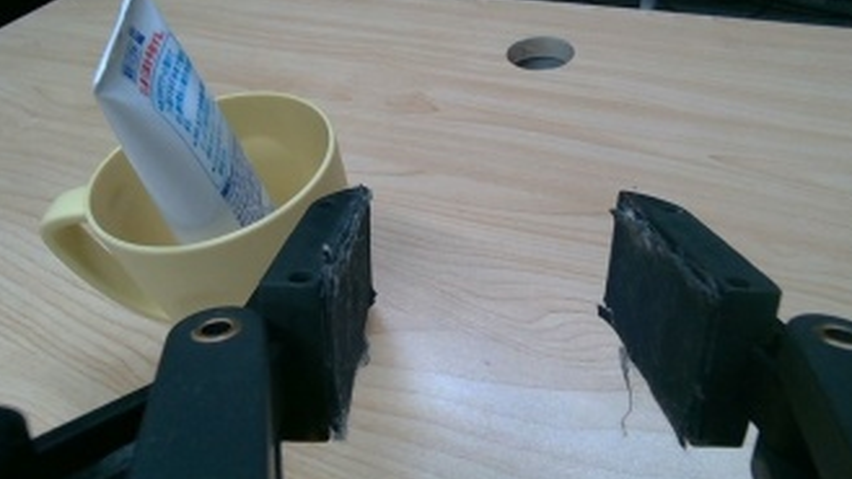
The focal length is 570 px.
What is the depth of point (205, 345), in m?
0.066
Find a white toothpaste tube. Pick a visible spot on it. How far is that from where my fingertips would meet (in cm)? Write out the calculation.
Where the fingertips would meet: at (488, 247), depth: about 11.2 cm
White toothpaste tube: at (179, 143), depth: about 15.2 cm
Ahead = object depth - fingertip depth = 15.2 - 11.2 = 4.0 cm
Right of the fingertips: about -8.0 cm
Down from the fingertips: about -2.6 cm
Straight-line distance = sqrt(ahead^2 + right^2 + down^2) = sqrt(4.0^2 + (-8.0)^2 + (-2.6)^2) = 9.3 cm
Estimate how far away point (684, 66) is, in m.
0.385
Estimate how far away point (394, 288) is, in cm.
27.5
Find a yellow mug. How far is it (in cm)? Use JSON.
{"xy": [169, 278], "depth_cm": 17.5}
